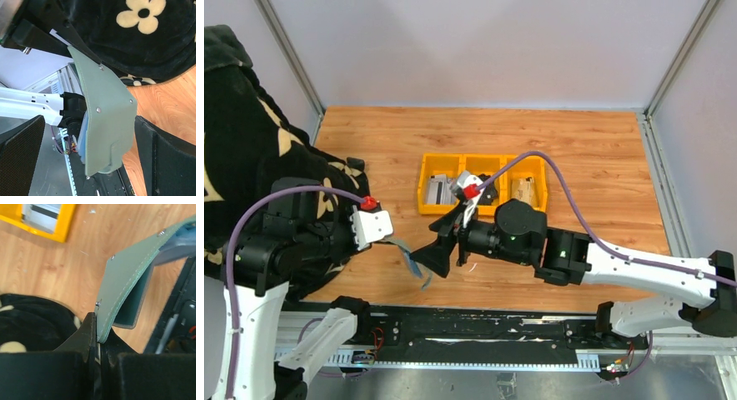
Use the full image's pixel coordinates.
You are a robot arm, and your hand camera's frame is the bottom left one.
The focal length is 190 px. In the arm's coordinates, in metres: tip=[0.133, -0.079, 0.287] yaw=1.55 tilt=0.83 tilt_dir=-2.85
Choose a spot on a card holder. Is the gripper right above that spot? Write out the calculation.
Card holder: at (129, 279)
Spot straight below the gripper: (141, 294)
Error right in the picture ≈ 0.031 m (as if seen from straight overhead; perspective puts the point's pixel left of the landing spot)
Error up in the picture ≈ 0.033 m
Picture right, in the arm's axes = (cos(yaw), sin(yaw)) = (cos(1.55), sin(1.55)) = (0.021, 1.000)
Picture up, in the arm's axes = (-sin(yaw), cos(yaw)) = (-1.000, 0.021)
Move = error right * picture right + error up * picture up = 0.031 * (0.021, 1.000) + 0.033 * (-1.000, 0.021) = (-0.032, 0.032) m
Goal = tip + move = (0.133, -0.079) + (-0.032, 0.032) = (0.101, -0.047) m
Distance to move = sqrt((-0.032)^2 + 0.032^2) = 0.045 m
Lined up (within 0.02 m)? 0.045 >= 0.02, so no
